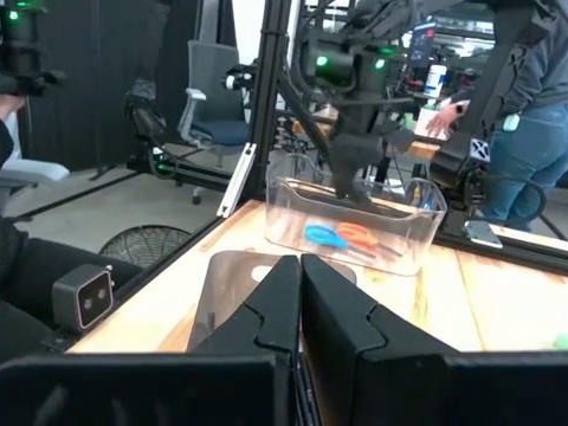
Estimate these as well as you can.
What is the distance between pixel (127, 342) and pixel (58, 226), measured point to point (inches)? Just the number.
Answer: 86.5
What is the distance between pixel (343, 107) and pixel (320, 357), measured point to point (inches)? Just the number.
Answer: 18.6
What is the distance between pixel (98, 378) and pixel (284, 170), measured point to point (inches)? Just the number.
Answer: 22.9
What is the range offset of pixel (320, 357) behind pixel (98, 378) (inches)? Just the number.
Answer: 1.9
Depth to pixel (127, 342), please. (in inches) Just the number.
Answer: 13.7
